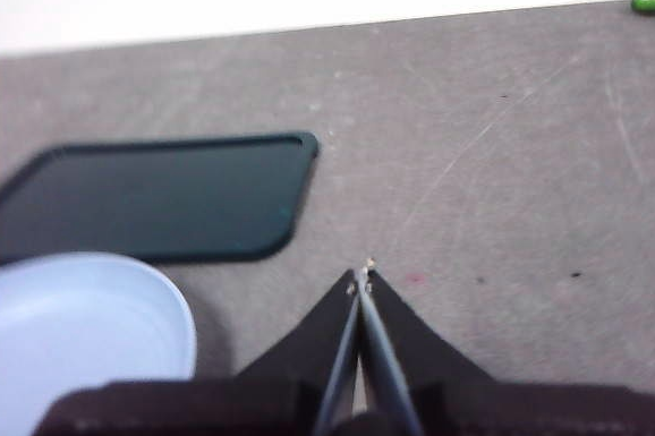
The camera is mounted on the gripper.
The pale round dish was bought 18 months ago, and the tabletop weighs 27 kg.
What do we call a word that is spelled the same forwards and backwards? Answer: It is called a palindrome.
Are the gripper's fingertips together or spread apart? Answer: Together
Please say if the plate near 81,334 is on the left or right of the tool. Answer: Left.
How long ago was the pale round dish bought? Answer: The pale round dish was bought 18 months ago.
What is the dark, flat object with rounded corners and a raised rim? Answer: It looks like a shallow tray.
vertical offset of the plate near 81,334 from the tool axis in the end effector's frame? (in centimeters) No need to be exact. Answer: Down 12 cm.
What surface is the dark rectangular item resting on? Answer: A greyish tabletop
